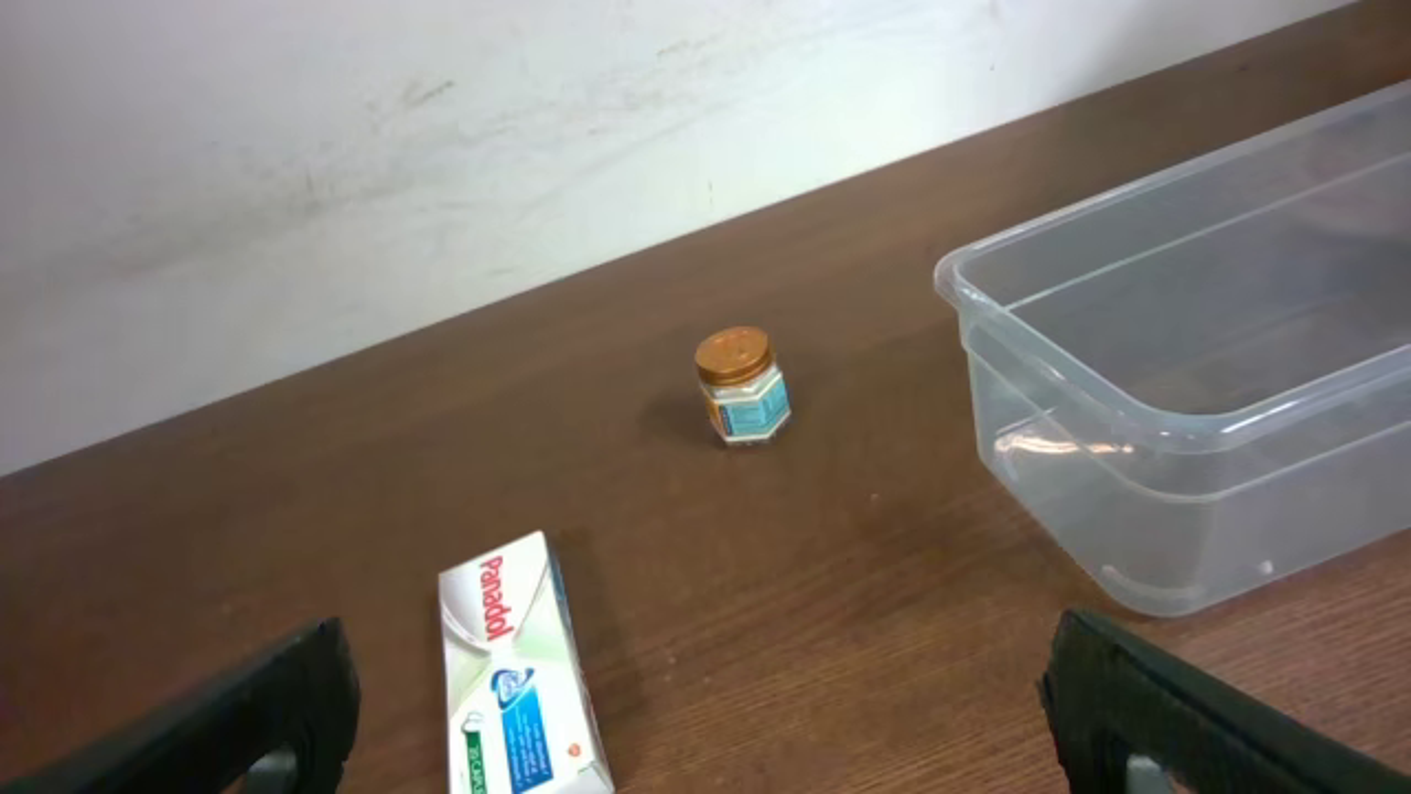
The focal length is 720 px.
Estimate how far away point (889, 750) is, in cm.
23.8
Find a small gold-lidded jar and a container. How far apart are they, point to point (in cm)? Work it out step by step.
Small gold-lidded jar: pixel (741, 378), depth: about 36.0 cm
Container: pixel (1187, 312), depth: about 32.9 cm
Gap across the image: about 20.7 cm
Depth gap = 36.0 - 32.9 = 3.1 cm
Total distance = sqrt(gap across the image^2 + depth gap^2) = sqrt(20.7^2 + 3.1^2) = 20.9 cm
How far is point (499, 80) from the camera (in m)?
0.532
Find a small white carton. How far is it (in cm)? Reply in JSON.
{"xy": [521, 728], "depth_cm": 24.8}
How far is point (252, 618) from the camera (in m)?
0.372
